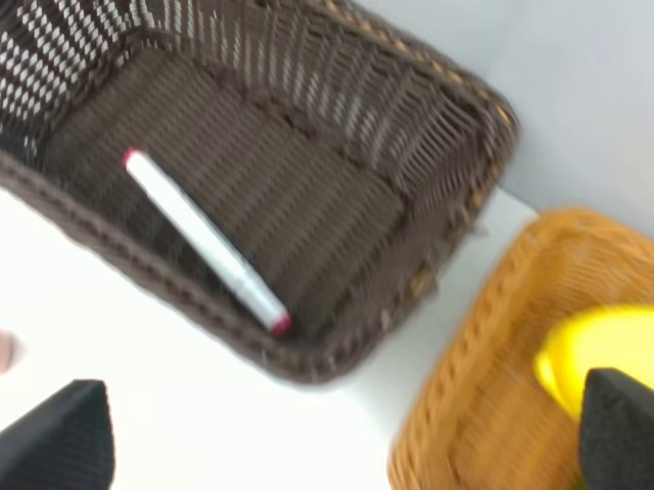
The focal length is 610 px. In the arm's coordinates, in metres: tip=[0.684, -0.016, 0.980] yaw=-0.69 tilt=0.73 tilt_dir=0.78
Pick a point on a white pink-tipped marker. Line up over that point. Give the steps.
White pink-tipped marker: at (205, 240)
Where the gripper would land: (290, 446)
Error right in the image ≈ -0.056 m
Error up in the image ≈ 0.125 m
Image right, in the arm's axes = (cos(yaw), sin(yaw)) = (cos(-0.69), sin(-0.69)) = (0.771, -0.637)
Image up, in the arm's axes = (-sin(yaw), cos(yaw)) = (0.637, 0.771)
Move = error right * image right + error up * image up = -0.056 * (0.771, -0.637) + 0.125 * (0.637, 0.771) = (0.036, 0.132) m
Target = tip + move = (0.684, -0.016) + (0.036, 0.132) = (0.720, 0.116) m
Distance to move = sqrt(0.036^2 + 0.132^2) = 0.137 m
Lined up before the move (within 0.02 m)? 0.137 >= 0.02, so no
